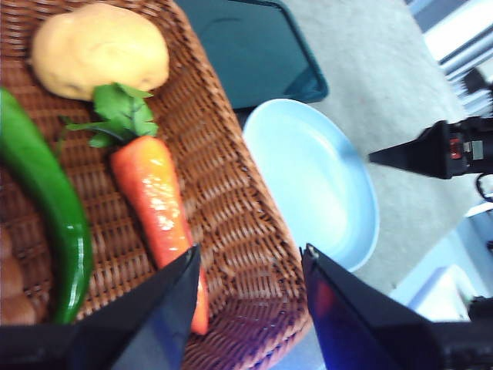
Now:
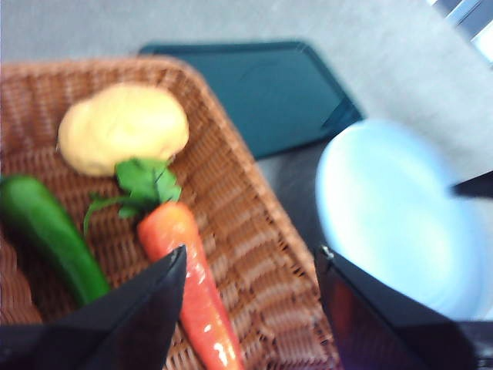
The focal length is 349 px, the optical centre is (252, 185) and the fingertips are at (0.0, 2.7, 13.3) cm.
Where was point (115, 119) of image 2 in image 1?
[99, 38]
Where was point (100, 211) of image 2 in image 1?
[70, 136]
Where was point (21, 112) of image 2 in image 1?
out of view
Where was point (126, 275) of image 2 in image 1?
[96, 204]
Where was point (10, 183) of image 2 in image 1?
out of view
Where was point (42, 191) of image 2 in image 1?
[16, 105]
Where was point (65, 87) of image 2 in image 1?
out of view
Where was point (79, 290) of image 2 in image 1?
[53, 209]
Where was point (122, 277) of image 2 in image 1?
[91, 206]
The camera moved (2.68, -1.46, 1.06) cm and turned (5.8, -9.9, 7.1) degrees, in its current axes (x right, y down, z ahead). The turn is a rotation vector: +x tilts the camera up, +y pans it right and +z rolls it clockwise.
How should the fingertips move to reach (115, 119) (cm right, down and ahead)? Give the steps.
Match in image 1: (99, 38)
Lens distortion: small
Corrected for the turn = (99, 38) rotated by (-5.8, 9.9, -7.1) degrees = (157, 100)
Disparity in x = 157 − 115 = 42 px
Pixels from centre = 157 − 252 = -95 px
Depth = (focal length × move right − pixels from centre × move ahead) ÷ disparity = (349 × 2.68 − (-95) × 1.06) ÷ 42 = (935.32 − (-100.7)) ÷ 42 = 1036.02 ÷ 42 = 24.7 cm
Right of the camera = (x − centre x) × depth ÷ focal length = (115 − 252) × 24.7 ÷ 349 = -9.7 cm
Down from the camera = (y − centre y) × depth ÷ focal length = (119 − 185) × 24.7 ÷ 349 = -4.7 cm
From the fingertips = (right, down, depth) − fingertips = (-9.7, -4.7, 24.7) − (0.0, 2.7, 13.3) = (-9.7, -7.4, 11.4) cm
Would closing now pinch that exact spot? no
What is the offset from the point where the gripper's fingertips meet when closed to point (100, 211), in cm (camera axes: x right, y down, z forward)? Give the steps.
Match in image 1: (70, 136)
Lens distortion: small
Corrected for the turn = (70, 136) rotated by (-5.8, 9.9, -7.1) degrees = (140, 191)
Disparity in x = 140 − 100 = 40 px
Pixels from centre = 140 − 252 = -112 px
Depth = (focal length × move right − pixels from centre × move ahead) ÷ disparity = (349 × 2.68 − (-112) × 1.06) ÷ 40 = (935.32 − (-118.72)) ÷ 40 = 1054.04 ÷ 40 = 26.4 cm
Right of the camera = (x − centre x) × depth ÷ focal length = (100 − 252) × 26.4 ÷ 349 = -11.5 cm
Down from the camera = (y − centre y) × depth ÷ focal length = (211 − 185) × 26.4 ÷ 349 = 2.0 cm
From the fingertips = (right, down, depth) − fingertips = (-11.5, 2.0, 26.4) − (0.0, 2.7, 13.3) = (-11.5, -0.7, 13.1) cm
Would closing now pinch that exact spot? no
